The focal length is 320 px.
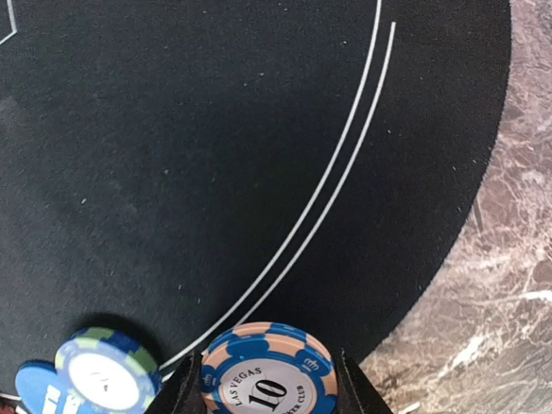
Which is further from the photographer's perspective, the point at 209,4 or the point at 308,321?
the point at 308,321

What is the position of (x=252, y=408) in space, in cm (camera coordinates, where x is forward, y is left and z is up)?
(8.2, 0.6, -5.9)

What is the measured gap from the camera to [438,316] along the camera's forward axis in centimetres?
10.8

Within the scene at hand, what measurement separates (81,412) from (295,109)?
0.477 feet

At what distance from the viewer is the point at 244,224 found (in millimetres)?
92

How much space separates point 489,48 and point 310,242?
0.295 ft

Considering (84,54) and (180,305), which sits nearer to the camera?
(84,54)

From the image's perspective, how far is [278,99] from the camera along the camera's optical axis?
0.09 m

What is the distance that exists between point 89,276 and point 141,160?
43mm

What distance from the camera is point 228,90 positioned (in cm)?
8.3

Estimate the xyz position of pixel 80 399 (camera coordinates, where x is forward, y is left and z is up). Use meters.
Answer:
(0.093, 0.074, -0.074)

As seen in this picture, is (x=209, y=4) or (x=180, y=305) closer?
(x=209, y=4)

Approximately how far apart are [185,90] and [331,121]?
0.04m

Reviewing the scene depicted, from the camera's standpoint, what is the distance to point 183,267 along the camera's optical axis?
3.70 inches

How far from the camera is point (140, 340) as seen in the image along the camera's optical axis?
99 millimetres

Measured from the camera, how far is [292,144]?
0.288 feet

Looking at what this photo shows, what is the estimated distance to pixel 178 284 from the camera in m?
0.10

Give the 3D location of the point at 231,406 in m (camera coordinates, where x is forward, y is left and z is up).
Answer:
(0.082, 0.013, -0.059)

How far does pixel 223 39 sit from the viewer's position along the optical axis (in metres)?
0.08

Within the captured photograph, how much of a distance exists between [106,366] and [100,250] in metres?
0.04

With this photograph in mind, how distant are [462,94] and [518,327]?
11.1cm
